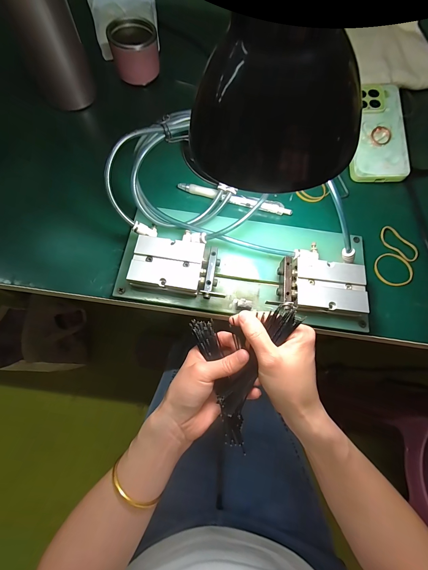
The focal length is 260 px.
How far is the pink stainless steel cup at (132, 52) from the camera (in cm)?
37.9
